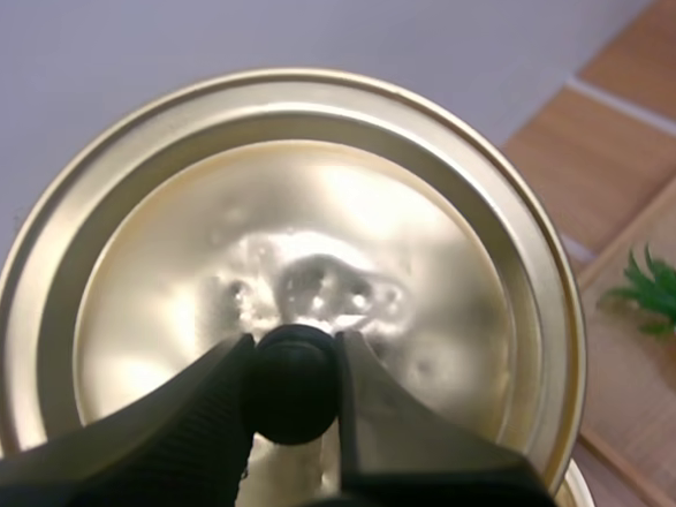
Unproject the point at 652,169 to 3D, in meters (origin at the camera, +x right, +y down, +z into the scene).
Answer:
(0.296, -0.079, 0.411)

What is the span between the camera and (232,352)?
0.112m

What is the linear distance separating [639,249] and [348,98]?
0.348 meters

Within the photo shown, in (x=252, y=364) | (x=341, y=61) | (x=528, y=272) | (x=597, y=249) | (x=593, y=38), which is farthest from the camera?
(x=593, y=38)

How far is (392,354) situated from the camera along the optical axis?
5.71 inches

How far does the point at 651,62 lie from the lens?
464mm

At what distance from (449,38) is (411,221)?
22.3cm

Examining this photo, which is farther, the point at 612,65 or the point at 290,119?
the point at 612,65

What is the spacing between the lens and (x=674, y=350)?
0.334 meters

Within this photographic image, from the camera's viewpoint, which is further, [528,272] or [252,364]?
[528,272]

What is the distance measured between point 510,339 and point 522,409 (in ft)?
0.073

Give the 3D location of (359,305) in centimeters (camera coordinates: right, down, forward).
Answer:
(0.7, 1.7, 14.6)

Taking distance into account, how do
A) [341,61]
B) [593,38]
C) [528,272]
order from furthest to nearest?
1. [593,38]
2. [341,61]
3. [528,272]

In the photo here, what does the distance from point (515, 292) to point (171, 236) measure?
4.49 inches

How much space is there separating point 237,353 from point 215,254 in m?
0.045

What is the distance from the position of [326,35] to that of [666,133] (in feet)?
1.222

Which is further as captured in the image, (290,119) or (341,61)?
(341,61)

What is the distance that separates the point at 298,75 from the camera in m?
0.143

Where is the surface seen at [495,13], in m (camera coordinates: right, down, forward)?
(0.118, -0.180, 0.331)

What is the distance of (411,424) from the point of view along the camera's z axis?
72 mm

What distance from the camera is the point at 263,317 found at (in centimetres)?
14.5

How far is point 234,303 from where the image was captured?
0.146m

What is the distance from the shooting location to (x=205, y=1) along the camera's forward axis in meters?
0.193
